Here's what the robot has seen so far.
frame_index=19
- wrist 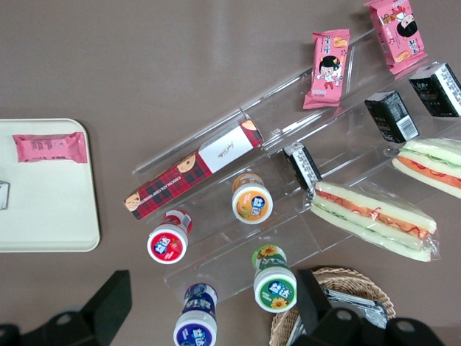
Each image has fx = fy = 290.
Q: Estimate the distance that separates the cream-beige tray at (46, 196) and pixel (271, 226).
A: 44.6 centimeters
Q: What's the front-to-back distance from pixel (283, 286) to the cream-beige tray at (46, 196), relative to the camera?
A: 21.8 centimeters
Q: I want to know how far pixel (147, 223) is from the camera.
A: 57.1 centimeters
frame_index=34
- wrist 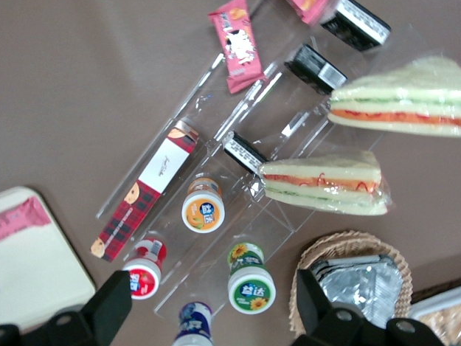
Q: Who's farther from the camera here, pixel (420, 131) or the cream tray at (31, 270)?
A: the cream tray at (31, 270)
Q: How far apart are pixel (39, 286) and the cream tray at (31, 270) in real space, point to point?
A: 3.8 centimeters
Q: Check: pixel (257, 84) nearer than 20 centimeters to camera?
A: no
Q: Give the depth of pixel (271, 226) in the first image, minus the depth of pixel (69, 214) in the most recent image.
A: -12.4 centimeters
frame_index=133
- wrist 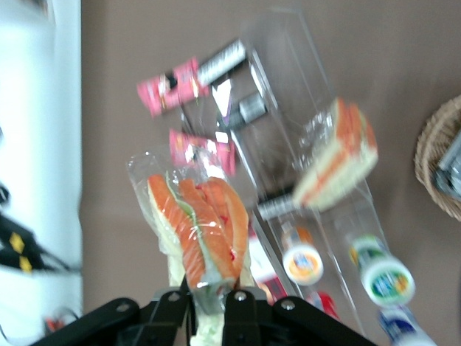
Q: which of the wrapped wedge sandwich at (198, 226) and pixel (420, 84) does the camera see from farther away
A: pixel (420, 84)
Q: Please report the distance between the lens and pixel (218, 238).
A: 13.2 centimeters
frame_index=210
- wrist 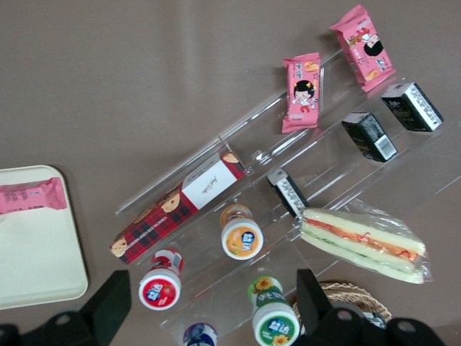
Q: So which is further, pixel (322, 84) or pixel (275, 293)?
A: pixel (322, 84)
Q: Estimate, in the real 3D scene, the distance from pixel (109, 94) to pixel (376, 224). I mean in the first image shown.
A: 47.9 centimeters
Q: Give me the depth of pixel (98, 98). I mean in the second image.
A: 48.7 centimeters
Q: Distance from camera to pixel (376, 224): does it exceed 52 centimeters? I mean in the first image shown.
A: no
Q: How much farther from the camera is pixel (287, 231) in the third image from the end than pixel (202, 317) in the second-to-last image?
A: 28.1 centimeters
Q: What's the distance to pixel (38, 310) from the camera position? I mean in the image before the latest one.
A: 72.5 centimeters
